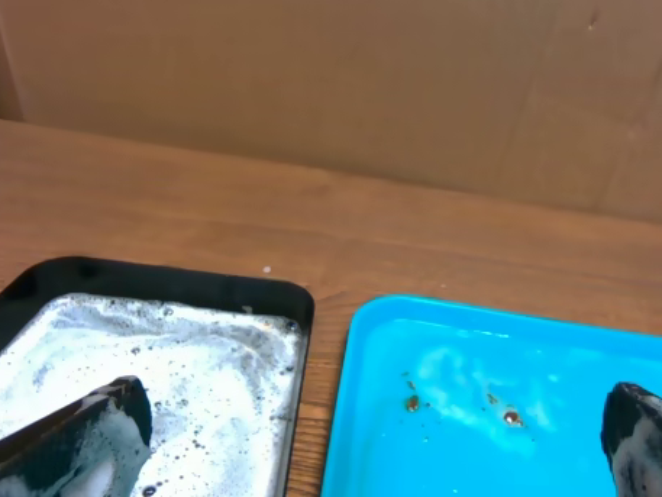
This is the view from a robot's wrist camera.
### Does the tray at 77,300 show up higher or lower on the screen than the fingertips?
higher

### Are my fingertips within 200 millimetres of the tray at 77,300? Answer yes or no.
no

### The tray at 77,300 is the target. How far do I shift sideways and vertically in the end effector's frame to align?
206 millimetres left; 109 millimetres down

